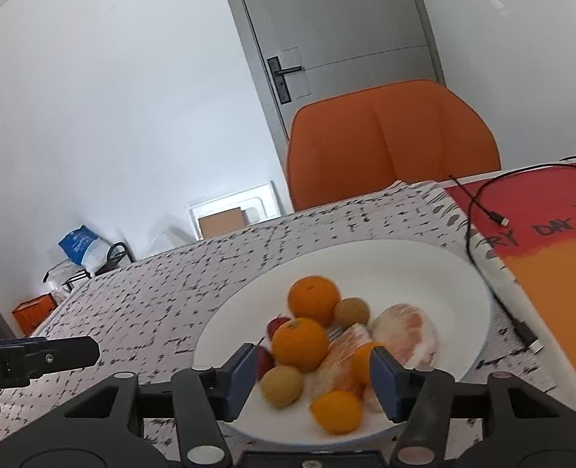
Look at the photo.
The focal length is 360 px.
Which lies at the greater depth: the point at (149,137) or the point at (488,302)?
Answer: the point at (149,137)
Give me the range from the camera to the point at (84,108). No need to be exact.
Answer: 1689 millimeters
3800 millimeters — is the point at (377,80) closer than that to the camera?
Answer: yes
Ranking the point at (367,299) and the point at (146,281) by distance from the camera, which comes out farther?
Answer: the point at (146,281)
does the point at (263,345) sit further than 200 millimeters away from the lens
Answer: yes
